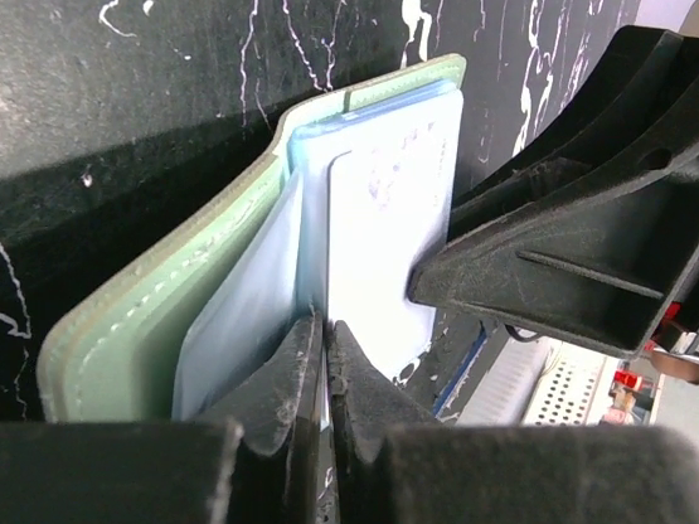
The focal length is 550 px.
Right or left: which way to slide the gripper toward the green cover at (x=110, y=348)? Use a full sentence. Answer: To line up with the green cover at (x=110, y=348), the gripper must shift left.
